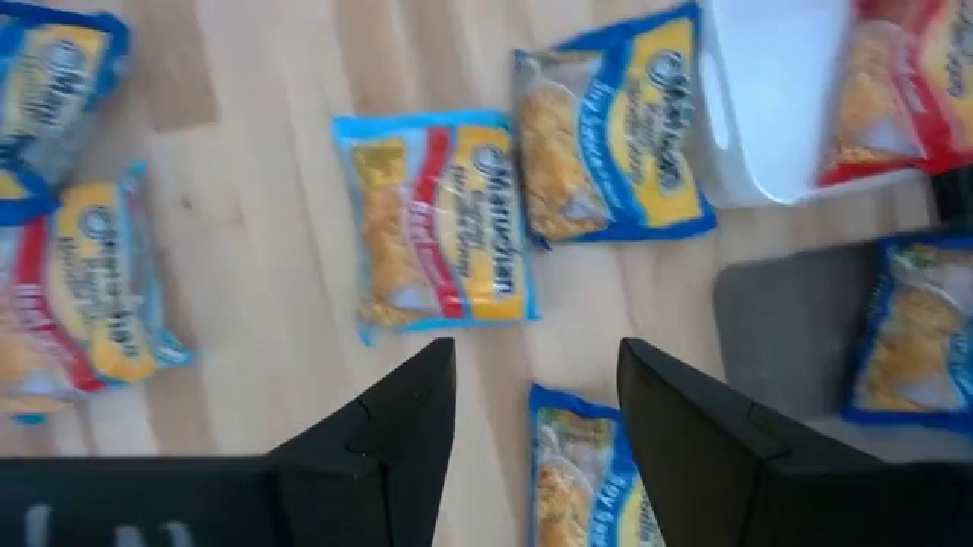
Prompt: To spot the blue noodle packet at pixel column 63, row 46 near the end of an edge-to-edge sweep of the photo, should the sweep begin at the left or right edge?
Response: right

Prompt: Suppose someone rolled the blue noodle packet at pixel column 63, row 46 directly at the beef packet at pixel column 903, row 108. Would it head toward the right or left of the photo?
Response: right

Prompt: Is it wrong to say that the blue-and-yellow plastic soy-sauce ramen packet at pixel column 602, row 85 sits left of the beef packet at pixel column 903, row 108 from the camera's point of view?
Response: no

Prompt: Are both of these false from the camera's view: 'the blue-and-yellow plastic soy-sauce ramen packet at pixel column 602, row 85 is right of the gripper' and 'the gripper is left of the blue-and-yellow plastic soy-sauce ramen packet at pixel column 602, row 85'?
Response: no

